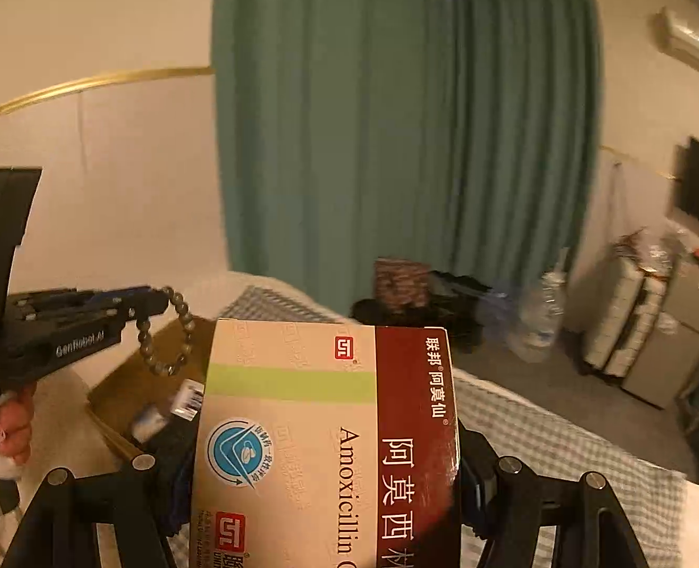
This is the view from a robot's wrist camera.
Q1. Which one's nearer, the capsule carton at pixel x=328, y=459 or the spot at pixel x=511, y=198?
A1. capsule carton at pixel x=328, y=459

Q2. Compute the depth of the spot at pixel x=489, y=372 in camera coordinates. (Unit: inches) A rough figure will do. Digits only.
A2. 55

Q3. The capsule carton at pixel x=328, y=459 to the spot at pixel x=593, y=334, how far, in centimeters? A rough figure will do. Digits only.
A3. 185

